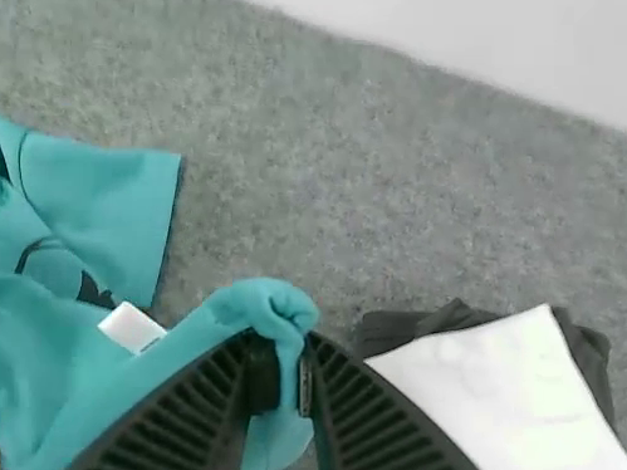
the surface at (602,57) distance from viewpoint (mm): 474
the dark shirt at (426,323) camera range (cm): 34
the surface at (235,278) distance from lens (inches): 14
